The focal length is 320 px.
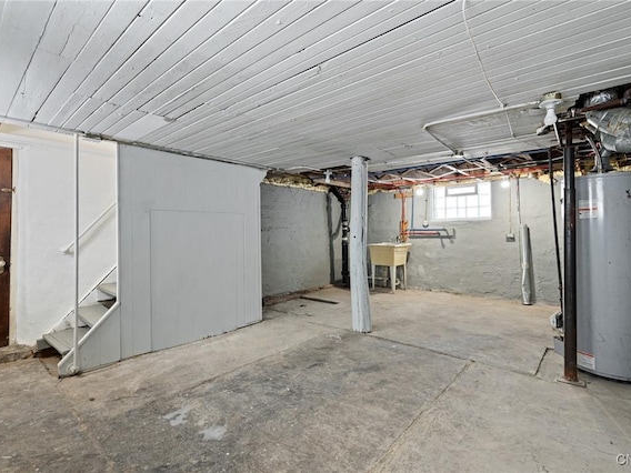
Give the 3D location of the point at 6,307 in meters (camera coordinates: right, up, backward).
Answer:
(-3.12, -0.71, -3.13)

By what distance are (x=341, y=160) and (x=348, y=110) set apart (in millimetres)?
1762

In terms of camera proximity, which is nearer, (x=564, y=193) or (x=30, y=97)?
(x=30, y=97)

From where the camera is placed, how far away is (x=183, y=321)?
361 cm

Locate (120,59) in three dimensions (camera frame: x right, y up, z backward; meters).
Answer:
(-1.08, 0.98, -1.74)

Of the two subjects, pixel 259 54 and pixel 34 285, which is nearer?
pixel 259 54

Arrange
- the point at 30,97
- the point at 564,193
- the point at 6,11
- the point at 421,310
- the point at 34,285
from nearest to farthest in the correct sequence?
the point at 6,11 < the point at 30,97 < the point at 564,193 < the point at 34,285 < the point at 421,310

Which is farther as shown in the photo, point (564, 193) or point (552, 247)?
point (552, 247)

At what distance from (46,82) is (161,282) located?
207 cm

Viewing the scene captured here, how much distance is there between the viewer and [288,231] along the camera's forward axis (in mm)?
6244

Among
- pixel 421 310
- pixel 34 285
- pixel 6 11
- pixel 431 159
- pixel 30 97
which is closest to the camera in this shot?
pixel 6 11

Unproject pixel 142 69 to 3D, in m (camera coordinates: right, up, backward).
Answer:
(-1.02, 0.99, -1.86)

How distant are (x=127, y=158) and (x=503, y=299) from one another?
6.19 meters

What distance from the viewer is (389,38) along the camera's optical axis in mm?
1623

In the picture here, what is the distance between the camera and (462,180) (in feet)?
19.7

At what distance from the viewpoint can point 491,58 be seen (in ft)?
6.01

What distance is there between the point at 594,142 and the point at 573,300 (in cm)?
138

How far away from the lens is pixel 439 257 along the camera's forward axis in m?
6.53

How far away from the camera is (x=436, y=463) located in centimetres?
172

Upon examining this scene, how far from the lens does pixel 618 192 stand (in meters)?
2.60

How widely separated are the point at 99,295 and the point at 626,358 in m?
5.10

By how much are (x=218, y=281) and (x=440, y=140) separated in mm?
3038

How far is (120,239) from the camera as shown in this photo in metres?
3.12
